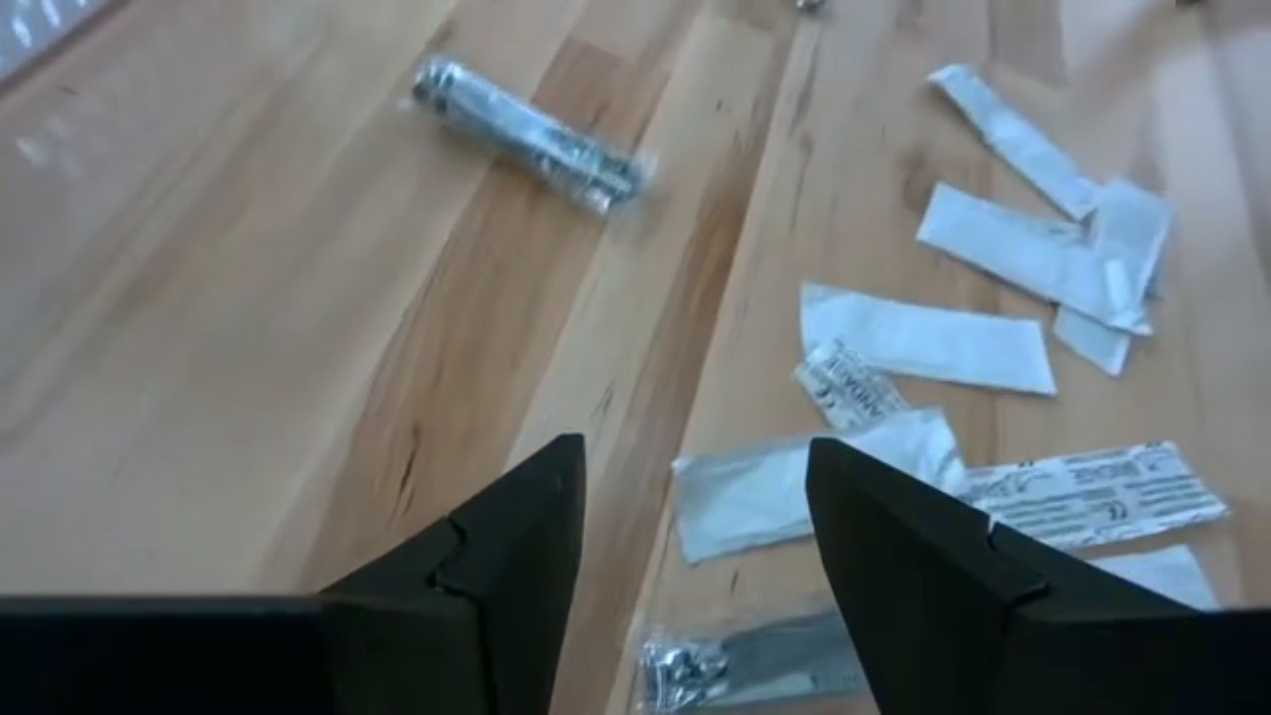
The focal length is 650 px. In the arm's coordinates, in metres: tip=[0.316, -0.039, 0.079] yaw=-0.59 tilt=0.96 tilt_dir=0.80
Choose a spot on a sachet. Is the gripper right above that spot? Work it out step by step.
Sachet: at (755, 495)
Going straight down, the gripper lands at: (615, 579)
Gap right in the picture ≈ 0.037 m
Gap up in the picture ≈ 0.024 m
Picture right, in the arm's axes = (cos(yaw), sin(yaw)) = (cos(-0.59), sin(-0.59)) = (0.831, -0.556)
Picture up, in the arm's axes = (-sin(yaw), cos(yaw)) = (0.556, 0.831)
Move = gap right × picture right + gap up × picture up = 0.037 × (0.831, -0.556) + 0.024 × (0.556, 0.831) = (0.044, -0.001) m
Target = tip + move = (0.316, -0.039) + (0.044, -0.001) = (0.360, -0.040) m
Length of the move = √(0.044² + (-0.001)²) = 0.044 m
Lined up (within 0.02 m)? 0.044 ≥ 0.02, so no
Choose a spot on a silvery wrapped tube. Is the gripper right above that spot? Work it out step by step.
Silvery wrapped tube: at (525, 136)
Going straight down, the gripper lands at: (615, 579)
Gap right in the picture ≈ -0.039 m
Gap up in the picture ≈ 0.134 m
Picture right, in the arm's axes = (cos(yaw), sin(yaw)) = (cos(-0.59), sin(-0.59)) = (0.831, -0.556)
Picture up, in the arm's axes = (-sin(yaw), cos(yaw)) = (0.556, 0.831)
Move = gap right × picture right + gap up × picture up = -0.039 × (0.831, -0.556) + 0.134 × (0.556, 0.831) = (0.042, 0.133) m
Target = tip + move = (0.316, -0.039) + (0.042, 0.133) = (0.358, 0.094) m
Length of the move = √(0.042² + 0.133²) = 0.139 m
Lined up (within 0.02 m)? 0.139 ≥ 0.02, so no
